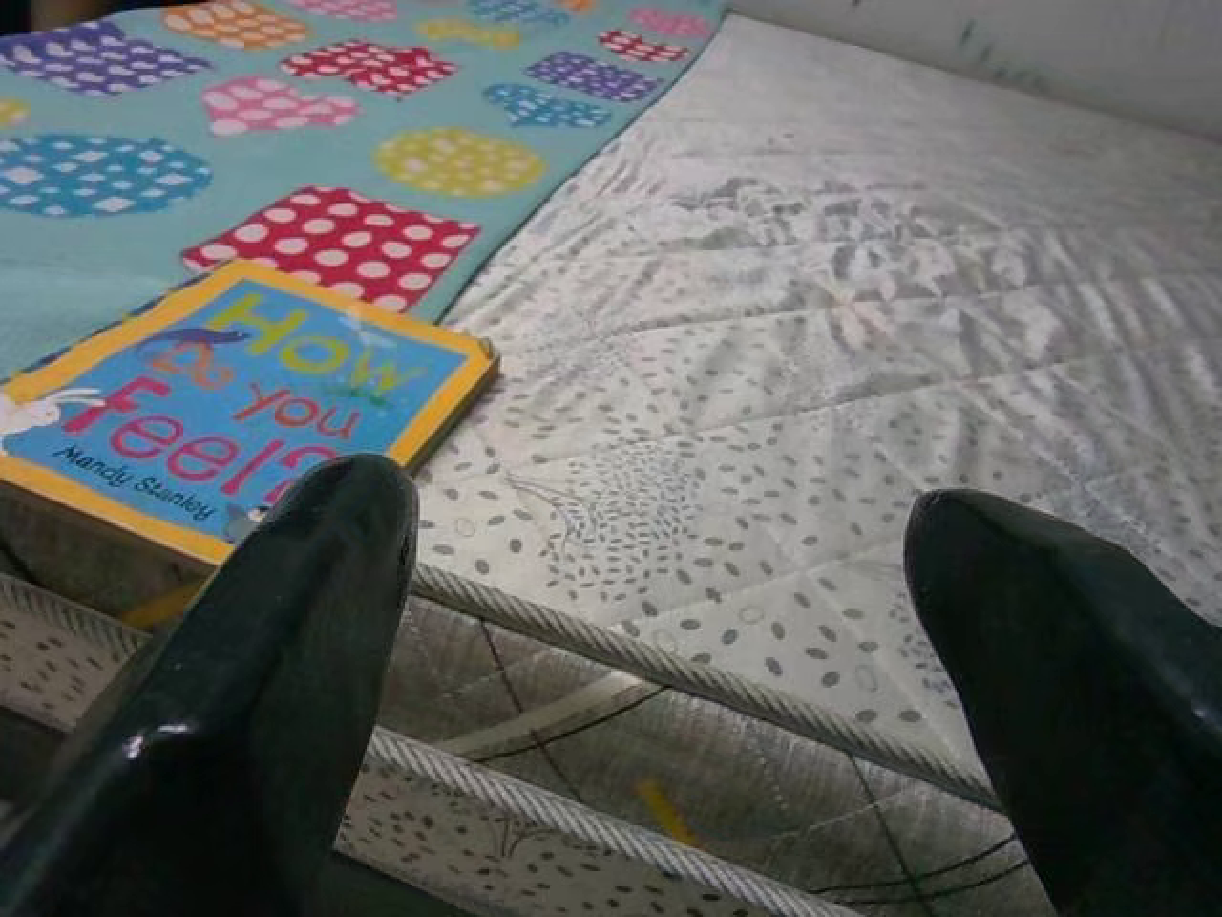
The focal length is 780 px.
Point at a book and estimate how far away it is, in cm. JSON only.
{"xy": [172, 425], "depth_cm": 32.3}
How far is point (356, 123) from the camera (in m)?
0.641
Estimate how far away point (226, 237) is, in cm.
47.0
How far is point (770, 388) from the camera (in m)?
0.446
